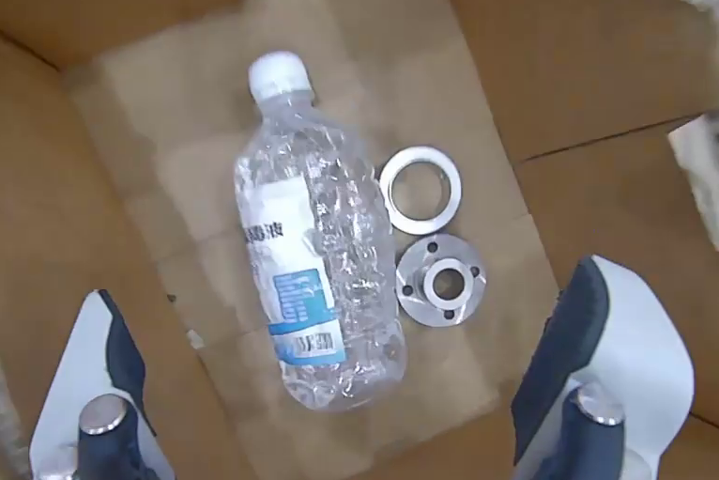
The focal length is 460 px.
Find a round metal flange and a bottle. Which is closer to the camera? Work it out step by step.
Round metal flange: pixel (434, 259), depth: about 27.4 cm
Bottle: pixel (309, 197), depth: about 20.7 cm
Comparison: 20.7 < 27.4
Closer to the camera: bottle
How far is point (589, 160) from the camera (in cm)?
20.5
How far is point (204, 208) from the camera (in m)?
0.27
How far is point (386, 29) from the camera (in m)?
0.27
